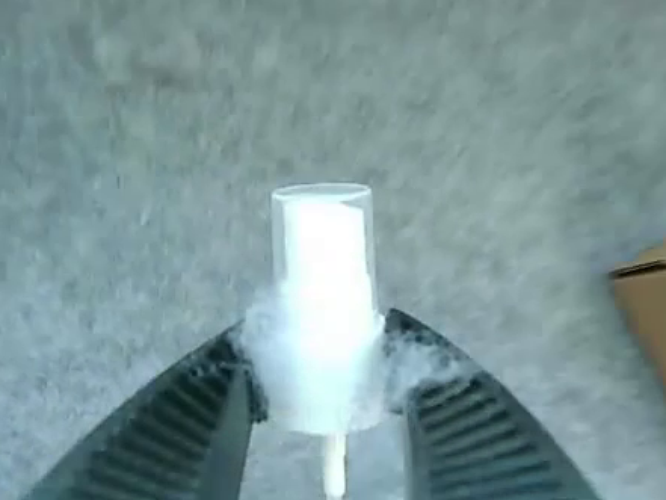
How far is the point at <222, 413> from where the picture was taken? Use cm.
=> about 10.7 cm
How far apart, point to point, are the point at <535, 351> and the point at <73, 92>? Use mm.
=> about 202 mm
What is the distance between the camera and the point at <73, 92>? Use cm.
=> about 25.2 cm
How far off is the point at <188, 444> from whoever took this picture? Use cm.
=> about 9.9 cm
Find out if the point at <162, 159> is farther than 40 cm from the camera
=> no
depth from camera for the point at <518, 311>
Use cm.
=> about 26.9 cm
